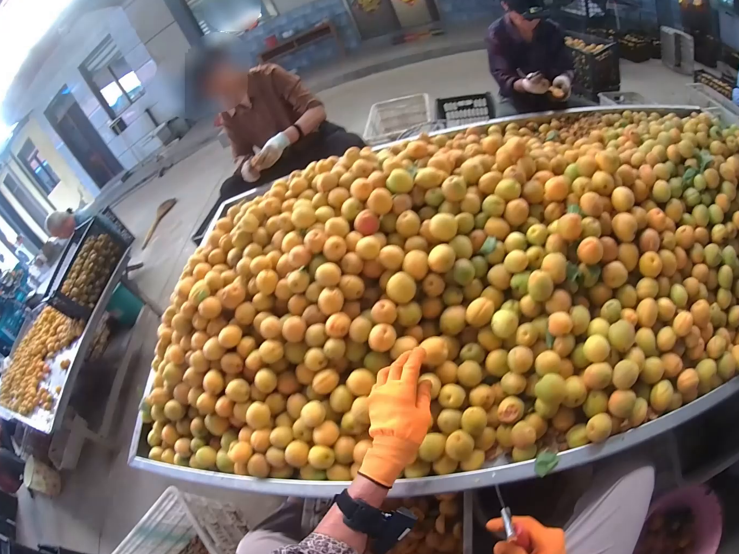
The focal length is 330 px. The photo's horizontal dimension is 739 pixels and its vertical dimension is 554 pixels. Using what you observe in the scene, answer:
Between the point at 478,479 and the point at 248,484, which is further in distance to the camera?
the point at 248,484

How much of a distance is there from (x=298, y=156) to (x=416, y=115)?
3.410 ft

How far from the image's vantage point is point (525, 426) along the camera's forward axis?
40.4cm

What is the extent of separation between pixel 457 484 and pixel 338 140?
1.21m

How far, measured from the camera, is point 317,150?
3.978 feet

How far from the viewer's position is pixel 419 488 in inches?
16.10

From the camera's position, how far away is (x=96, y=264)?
1180mm

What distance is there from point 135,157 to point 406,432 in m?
4.98

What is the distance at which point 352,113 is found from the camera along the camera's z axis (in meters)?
2.25

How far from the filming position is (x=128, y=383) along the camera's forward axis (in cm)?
135.6

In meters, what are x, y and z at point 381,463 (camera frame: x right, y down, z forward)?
(0.016, 0.220, 0.349)

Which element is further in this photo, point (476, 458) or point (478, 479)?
point (476, 458)

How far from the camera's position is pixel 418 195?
2.004 ft

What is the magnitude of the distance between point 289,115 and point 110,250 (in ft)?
3.44

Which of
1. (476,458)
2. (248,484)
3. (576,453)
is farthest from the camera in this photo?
(248,484)

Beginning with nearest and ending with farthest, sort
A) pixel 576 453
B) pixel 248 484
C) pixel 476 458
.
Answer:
1. pixel 576 453
2. pixel 476 458
3. pixel 248 484

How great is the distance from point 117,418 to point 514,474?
1.69 meters

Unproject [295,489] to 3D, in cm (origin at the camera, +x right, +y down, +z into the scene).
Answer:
(-12.1, 35.2, 46.0)

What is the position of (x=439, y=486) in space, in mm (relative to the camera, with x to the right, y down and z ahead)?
(104, 300, 402)

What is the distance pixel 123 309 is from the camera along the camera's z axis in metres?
1.60

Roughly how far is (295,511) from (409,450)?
1.496 feet

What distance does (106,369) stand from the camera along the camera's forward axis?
1.62 meters
